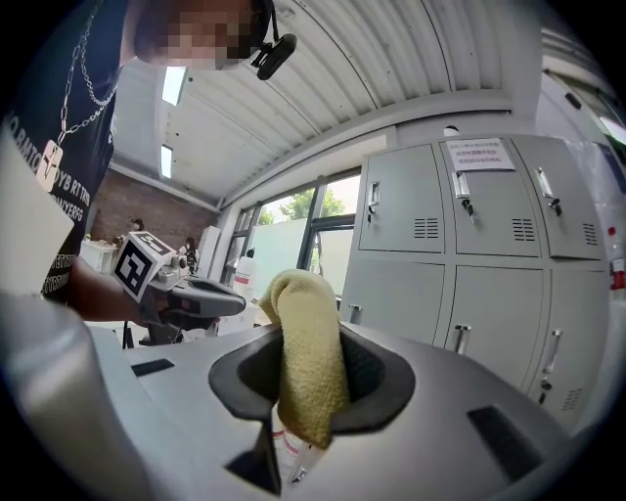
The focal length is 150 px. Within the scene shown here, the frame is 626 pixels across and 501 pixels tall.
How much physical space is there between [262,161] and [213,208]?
2.70 meters

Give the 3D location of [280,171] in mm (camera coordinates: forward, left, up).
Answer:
(2127, 539, 1210)

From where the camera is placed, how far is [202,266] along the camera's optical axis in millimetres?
2987

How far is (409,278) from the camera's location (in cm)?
35.7

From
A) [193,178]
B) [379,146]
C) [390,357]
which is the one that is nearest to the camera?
[390,357]

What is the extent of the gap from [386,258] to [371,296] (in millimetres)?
121

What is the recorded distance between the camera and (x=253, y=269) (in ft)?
5.03

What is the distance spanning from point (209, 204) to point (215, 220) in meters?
0.56

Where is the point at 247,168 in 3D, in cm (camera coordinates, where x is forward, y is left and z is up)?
(245.0, 126.0, 151.5)

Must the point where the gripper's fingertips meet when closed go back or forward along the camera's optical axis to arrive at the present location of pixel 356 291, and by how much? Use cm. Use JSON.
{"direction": "forward", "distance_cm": 32.6}

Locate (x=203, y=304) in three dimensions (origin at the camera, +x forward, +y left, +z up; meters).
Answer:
(0.168, 0.153, -0.077)

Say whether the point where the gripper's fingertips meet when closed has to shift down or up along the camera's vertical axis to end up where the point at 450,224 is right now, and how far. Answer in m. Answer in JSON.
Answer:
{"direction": "up", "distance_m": 0.120}

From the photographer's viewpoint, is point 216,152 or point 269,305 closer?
point 269,305

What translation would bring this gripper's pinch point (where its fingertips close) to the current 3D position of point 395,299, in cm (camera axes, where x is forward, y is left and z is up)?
(25.5, -22.9, -8.7)

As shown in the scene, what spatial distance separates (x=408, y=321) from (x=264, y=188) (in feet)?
9.13

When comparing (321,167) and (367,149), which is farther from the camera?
(321,167)

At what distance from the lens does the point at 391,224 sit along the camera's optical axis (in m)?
0.44

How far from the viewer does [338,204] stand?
1692 mm

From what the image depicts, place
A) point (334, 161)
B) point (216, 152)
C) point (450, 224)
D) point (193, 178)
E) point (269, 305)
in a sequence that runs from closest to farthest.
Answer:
1. point (269, 305)
2. point (450, 224)
3. point (334, 161)
4. point (216, 152)
5. point (193, 178)

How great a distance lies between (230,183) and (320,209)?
261.6cm

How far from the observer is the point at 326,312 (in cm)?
8.5

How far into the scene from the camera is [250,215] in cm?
330.6

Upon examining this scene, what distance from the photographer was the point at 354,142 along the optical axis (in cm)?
129.9

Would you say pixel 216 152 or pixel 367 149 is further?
pixel 216 152

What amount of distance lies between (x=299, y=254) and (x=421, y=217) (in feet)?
4.59

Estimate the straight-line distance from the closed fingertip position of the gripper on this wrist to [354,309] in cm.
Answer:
35.8

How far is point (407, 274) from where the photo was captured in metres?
0.36
